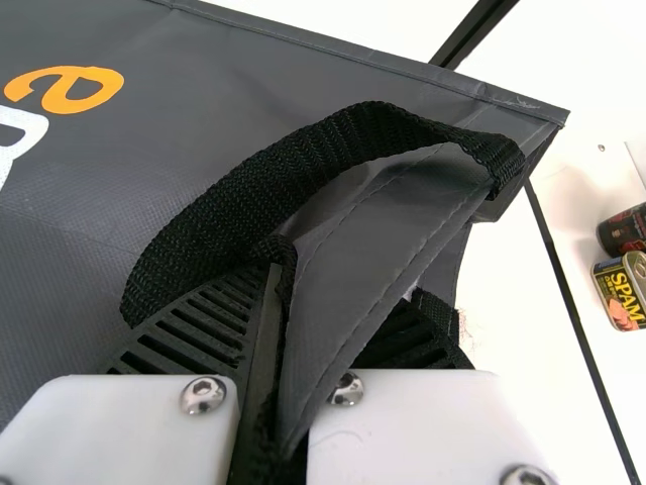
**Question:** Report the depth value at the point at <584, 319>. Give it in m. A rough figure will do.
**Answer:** 0.49 m

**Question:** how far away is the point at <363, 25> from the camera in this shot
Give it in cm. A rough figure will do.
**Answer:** 36 cm

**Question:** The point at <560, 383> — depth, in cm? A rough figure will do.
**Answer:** 44 cm

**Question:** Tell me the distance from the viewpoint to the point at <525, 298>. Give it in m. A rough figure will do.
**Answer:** 0.46 m

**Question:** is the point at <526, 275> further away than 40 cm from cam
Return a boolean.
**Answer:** True

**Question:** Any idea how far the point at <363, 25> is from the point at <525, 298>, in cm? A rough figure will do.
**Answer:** 35 cm

